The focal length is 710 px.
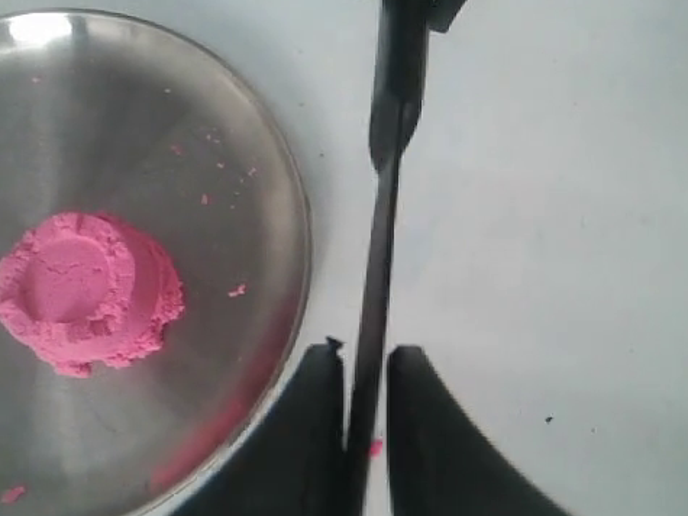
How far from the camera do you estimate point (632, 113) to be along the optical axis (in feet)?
1.250

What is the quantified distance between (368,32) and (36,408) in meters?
0.257

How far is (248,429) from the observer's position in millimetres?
95

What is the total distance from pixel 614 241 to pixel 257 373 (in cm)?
30.0

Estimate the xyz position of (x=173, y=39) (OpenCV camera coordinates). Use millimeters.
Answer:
(-91, -117, 377)

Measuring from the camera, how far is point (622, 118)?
0.380 meters

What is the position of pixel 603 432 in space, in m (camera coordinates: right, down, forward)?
(0.120, 0.081, 0.338)

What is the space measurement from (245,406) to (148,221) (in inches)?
11.41

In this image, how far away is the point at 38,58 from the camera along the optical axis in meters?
0.385

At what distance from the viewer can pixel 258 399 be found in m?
0.101

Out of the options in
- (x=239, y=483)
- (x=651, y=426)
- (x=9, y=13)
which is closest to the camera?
(x=239, y=483)

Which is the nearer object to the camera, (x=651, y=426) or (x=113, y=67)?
(x=651, y=426)

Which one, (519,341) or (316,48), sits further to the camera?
(316,48)

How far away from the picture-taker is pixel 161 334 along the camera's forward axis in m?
0.353

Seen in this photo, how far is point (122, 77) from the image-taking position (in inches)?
15.14

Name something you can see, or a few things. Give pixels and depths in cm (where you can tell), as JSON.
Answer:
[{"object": "dough", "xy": [83, 289], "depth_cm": 32.6}, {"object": "thin blade", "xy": [384, 168]}]

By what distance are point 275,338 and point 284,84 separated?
5.55 inches

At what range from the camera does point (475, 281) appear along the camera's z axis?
358 mm
